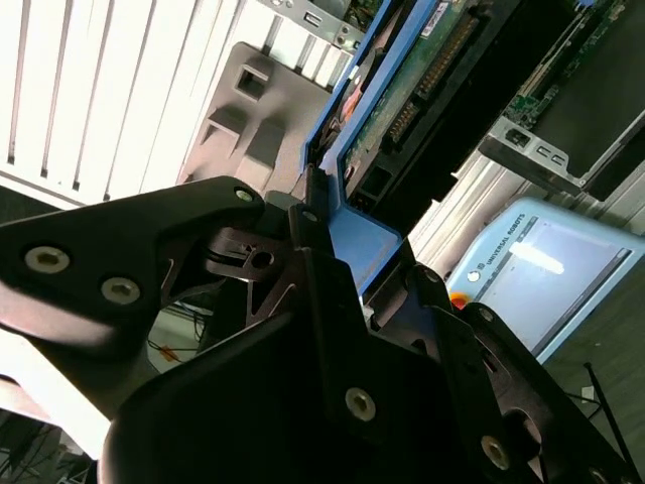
[request] Quick sanity check: the surface at [630, 296] more than 2.4 m out from the camera?
[reply] no
[request] Who's closer to the camera, the surface at [564, 432] or the surface at [441, 147]?
[reply] the surface at [564, 432]
[request] how far is it the surface at [630, 296] to the surface at [88, 50]
Roughly is fine.
[reply] 2.01 m
[request] What is the depth value of the surface at [359, 229]? Roughly is fine.
[reply] 0.13 m
[request] Distance of the surface at [457, 399] from camera < 0.032 m?
[reply] no
